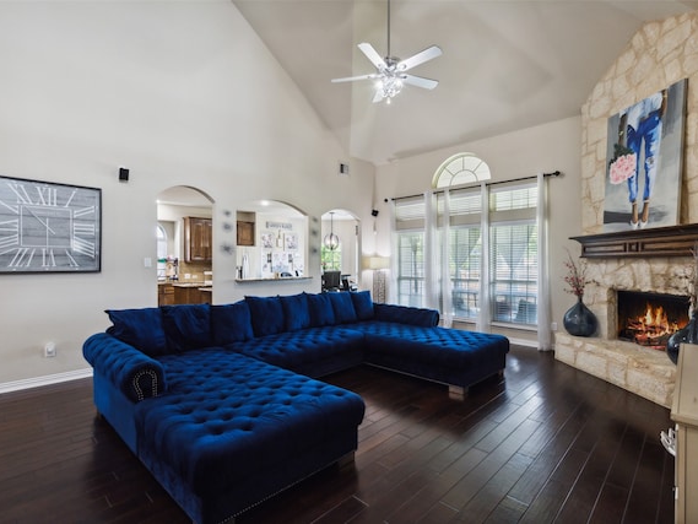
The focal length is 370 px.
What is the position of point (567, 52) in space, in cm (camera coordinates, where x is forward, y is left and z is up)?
(468, -273, 263)

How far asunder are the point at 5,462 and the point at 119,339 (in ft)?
3.49

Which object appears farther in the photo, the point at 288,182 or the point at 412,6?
the point at 288,182

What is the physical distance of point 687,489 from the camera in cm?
100

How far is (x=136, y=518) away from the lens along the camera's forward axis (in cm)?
189

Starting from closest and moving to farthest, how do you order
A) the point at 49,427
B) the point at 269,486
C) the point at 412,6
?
1. the point at 269,486
2. the point at 49,427
3. the point at 412,6

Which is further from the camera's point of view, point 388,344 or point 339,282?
point 339,282

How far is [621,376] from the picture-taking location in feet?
13.1

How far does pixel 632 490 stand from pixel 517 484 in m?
0.65

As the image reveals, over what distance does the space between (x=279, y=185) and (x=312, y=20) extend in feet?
8.27

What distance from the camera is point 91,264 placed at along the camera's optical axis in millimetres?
4343

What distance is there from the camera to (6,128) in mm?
3782

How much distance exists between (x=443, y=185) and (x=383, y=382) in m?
4.46

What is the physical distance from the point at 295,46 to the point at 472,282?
16.3ft

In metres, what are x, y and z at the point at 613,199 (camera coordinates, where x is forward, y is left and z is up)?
(4.60, -3.25, 0.77)

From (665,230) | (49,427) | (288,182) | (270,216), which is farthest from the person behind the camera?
(270,216)

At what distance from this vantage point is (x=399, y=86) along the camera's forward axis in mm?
4213

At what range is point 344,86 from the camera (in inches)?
249

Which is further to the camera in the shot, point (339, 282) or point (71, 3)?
point (339, 282)

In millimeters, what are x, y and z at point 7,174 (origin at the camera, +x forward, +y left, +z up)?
(3785, 3577, 913)

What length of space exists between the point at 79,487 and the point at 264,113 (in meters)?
5.47

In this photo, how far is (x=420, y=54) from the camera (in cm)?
375

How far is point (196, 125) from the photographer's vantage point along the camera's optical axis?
17.3ft
